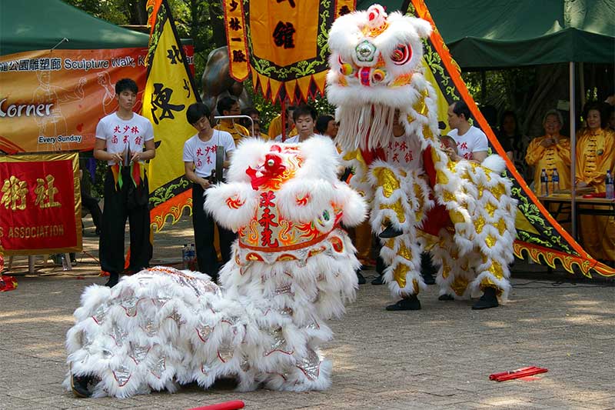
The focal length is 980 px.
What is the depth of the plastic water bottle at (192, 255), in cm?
1078.5
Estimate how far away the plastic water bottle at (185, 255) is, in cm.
1078.1
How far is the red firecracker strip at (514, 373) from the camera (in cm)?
565.4
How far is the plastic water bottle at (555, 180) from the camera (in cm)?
1091.4
